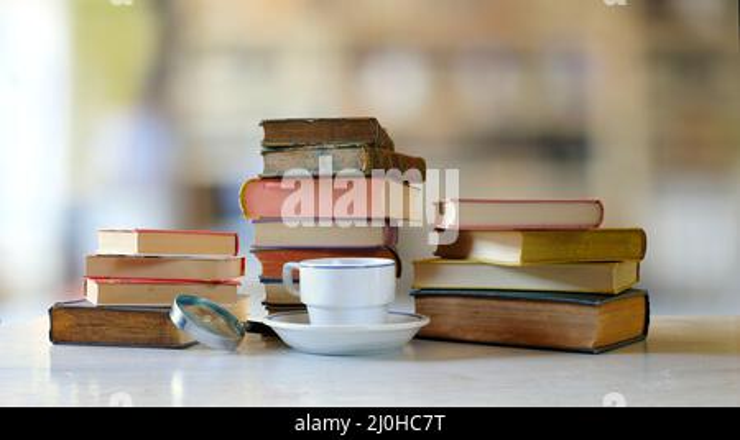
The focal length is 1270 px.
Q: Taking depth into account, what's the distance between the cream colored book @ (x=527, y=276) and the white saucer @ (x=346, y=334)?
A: 0.6 ft
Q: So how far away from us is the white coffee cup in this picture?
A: 3.8 ft
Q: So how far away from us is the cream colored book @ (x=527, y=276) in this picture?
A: 4.0 ft
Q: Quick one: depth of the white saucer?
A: 3.7 ft
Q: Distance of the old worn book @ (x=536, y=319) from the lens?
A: 3.9 ft
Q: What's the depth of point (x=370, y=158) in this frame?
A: 4.2 ft
